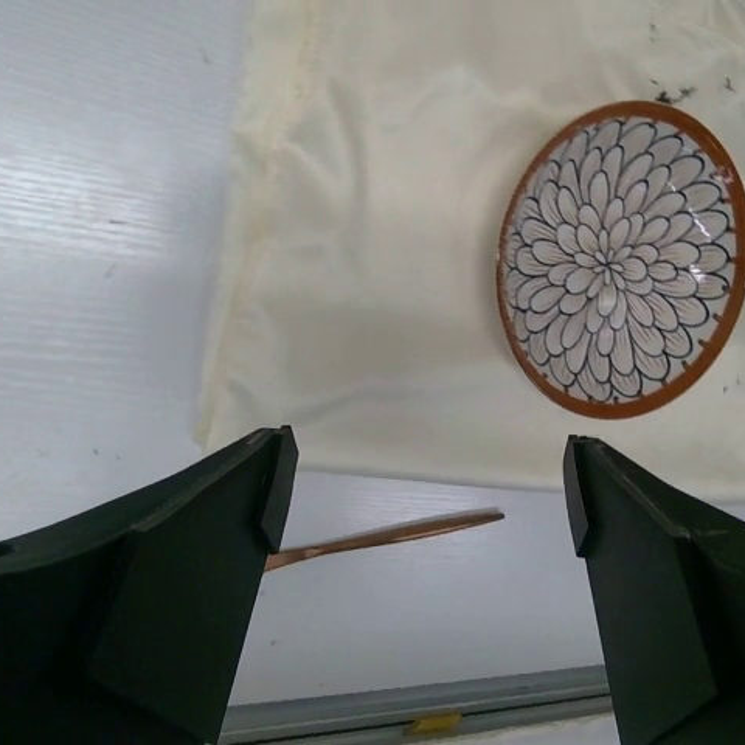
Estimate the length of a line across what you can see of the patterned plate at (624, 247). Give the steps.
True span: about 20.2 cm
Edges: (597, 417), (650, 103)
Apparent span = sqrt((650 - 597)^2 + (417 - 103)^2) = 318 px
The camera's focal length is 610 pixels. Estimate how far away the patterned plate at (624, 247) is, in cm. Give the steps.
Distance = focal length * true span / apparent span = 610 * 20.2 / 318 = 38.7 cm
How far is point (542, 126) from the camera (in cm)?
38.0
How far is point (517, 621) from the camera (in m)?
0.47
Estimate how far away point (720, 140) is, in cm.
43.3
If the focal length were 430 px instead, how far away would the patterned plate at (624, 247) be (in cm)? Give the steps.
Distance = focal length * true span / apparent span = 430 * 20.2 / 318 = 27.3 cm
